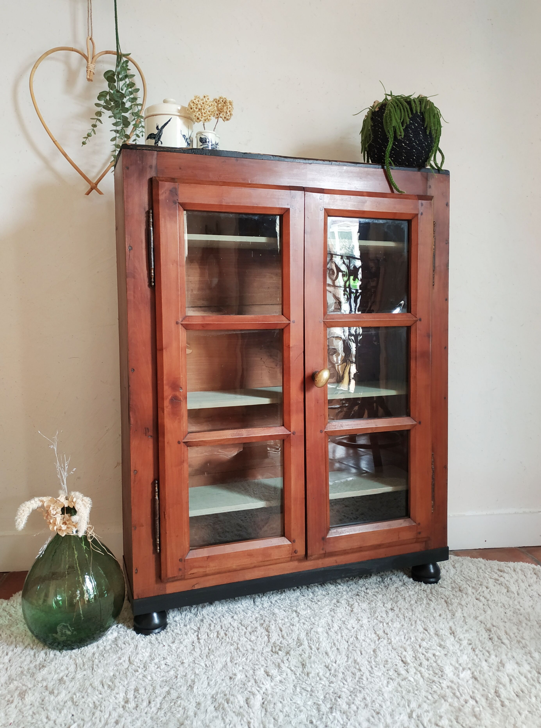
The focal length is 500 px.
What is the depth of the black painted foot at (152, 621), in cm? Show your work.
Edge pixels: (133, 626), (166, 621)
Physical span ≈ 9.0 cm
Span in the image = √((166 − 133)² + (626 − 621)²) = 33 px
Distance = focal length × physical span ÷ span in the image = 500 × 9.0 ÷ 33 = 136.4 cm
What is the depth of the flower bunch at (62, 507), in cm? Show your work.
Edge pixels: (57, 433), (57, 533)
Physical span ≈ 23.8 cm
Span in the image = 533 − 433 = 100 px
Distance = focal length × physical span ÷ span in the image = 500 × 23.8 ÷ 100 = 119.0 cm
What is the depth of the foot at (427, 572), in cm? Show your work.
Edge pixels: (411, 573), (440, 573)
Physical span ≈ 8.8 cm
Span in the image = 440 − 411 = 29 px
Distance = focal length × physical span ÷ span in the image = 500 × 8.8 ÷ 29 = 151.7 cm
